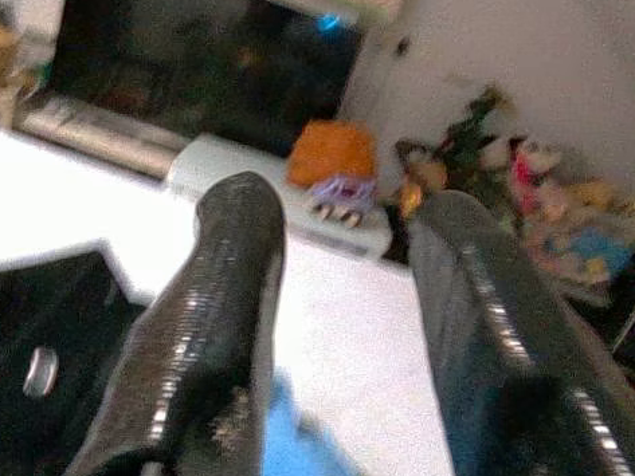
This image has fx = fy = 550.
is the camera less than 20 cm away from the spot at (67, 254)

no

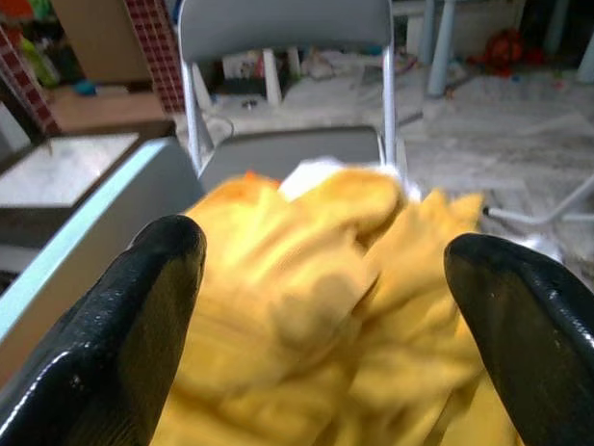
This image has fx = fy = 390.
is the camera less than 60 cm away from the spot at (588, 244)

no

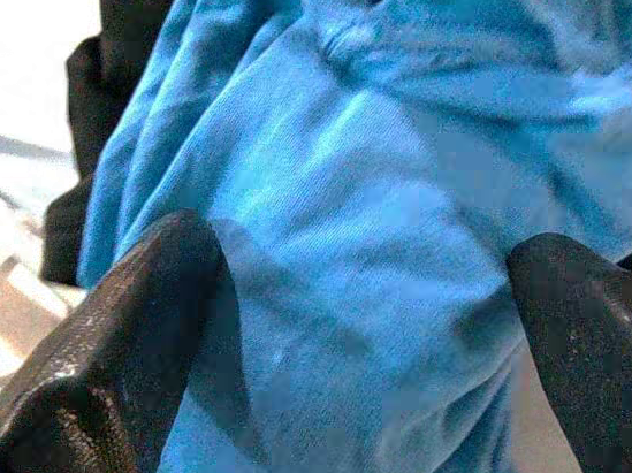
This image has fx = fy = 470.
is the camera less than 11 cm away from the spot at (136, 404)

yes

